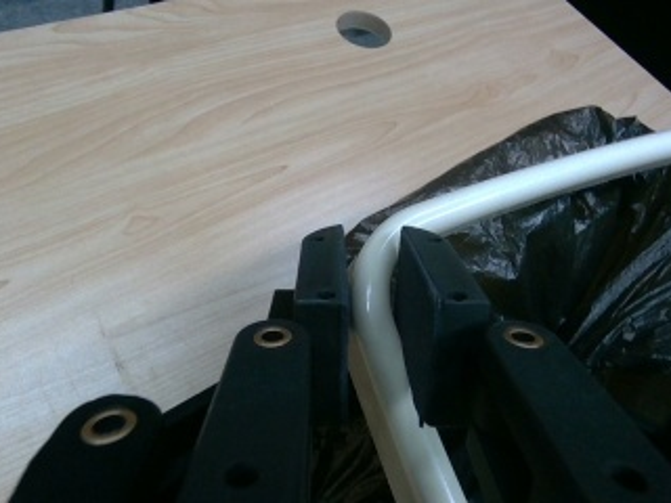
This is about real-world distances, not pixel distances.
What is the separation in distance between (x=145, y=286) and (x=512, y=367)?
0.23 metres

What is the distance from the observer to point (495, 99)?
0.39 metres

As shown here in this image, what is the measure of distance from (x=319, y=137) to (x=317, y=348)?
270mm

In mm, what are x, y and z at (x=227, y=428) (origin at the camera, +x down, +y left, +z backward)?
(21, 13, -55)

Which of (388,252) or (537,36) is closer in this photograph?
(388,252)

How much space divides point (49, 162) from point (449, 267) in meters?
0.28

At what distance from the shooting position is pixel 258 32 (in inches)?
14.69

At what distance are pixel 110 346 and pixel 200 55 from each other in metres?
0.23

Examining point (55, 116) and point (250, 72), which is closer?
point (55, 116)

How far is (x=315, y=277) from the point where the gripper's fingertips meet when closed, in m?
0.03

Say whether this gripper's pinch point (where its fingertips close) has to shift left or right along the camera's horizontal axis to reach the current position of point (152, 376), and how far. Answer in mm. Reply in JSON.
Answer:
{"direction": "left", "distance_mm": 102}

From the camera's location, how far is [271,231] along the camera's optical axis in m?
0.28

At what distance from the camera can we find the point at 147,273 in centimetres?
25.7

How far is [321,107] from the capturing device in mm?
345

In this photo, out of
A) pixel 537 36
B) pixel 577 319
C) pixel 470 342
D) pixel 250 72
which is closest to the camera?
pixel 470 342

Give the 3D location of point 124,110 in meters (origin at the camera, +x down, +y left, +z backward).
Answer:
(-0.097, 0.145, -0.309)

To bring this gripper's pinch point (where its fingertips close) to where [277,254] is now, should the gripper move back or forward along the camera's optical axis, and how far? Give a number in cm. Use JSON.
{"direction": "forward", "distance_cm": 16.4}

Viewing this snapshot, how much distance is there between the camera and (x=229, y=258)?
27.1 cm

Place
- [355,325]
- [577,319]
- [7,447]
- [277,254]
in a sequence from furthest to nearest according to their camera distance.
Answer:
[277,254] > [7,447] > [577,319] > [355,325]

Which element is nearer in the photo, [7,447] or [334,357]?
[334,357]

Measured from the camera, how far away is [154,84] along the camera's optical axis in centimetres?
32.5

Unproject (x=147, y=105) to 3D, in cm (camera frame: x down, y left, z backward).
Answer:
(-10.2, 13.1, -31.5)

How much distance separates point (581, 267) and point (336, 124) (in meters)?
0.22

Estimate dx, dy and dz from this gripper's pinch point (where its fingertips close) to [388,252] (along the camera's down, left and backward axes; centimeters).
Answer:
(-0.7, -0.4, 0.7)

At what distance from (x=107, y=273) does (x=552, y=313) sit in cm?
22.4

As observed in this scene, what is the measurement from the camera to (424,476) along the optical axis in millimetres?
91

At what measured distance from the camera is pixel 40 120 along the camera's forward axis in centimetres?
29.3
